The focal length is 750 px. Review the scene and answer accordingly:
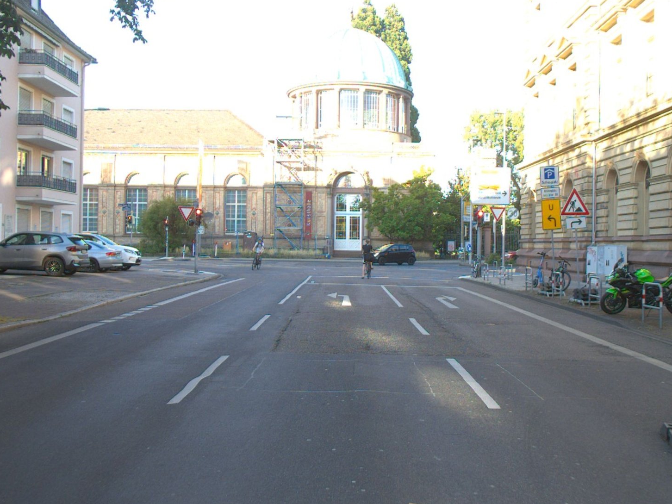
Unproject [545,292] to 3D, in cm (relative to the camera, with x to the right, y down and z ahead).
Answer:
(658, 122, 2336)

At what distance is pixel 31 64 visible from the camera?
34.1 metres

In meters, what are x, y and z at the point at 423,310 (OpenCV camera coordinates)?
(2.12, 1.35, 18.16)

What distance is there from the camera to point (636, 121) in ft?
84.7

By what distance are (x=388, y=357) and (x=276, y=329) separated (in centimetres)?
406

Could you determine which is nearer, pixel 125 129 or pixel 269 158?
pixel 269 158

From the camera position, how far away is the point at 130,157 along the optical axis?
73.7 m

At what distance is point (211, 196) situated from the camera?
73076 millimetres

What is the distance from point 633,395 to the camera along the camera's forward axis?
26.0 feet

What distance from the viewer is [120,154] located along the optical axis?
73394 mm

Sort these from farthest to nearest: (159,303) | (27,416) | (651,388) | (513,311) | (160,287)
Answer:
1. (160,287)
2. (159,303)
3. (513,311)
4. (651,388)
5. (27,416)

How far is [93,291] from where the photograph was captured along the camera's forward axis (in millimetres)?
23218

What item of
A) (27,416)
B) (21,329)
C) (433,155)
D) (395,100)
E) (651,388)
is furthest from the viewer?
(395,100)

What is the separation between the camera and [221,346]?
1134 centimetres

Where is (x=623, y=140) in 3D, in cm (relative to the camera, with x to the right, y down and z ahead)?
(1068, -394, 2759)

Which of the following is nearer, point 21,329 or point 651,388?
point 651,388

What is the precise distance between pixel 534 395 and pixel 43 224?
33.9 m

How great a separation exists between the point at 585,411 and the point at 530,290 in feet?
62.1

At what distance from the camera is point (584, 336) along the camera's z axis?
13.5 metres

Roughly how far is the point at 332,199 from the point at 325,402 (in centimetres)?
6474

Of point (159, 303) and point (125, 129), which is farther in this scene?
point (125, 129)

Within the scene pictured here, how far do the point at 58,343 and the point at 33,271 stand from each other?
1771 cm

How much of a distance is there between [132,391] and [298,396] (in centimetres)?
179
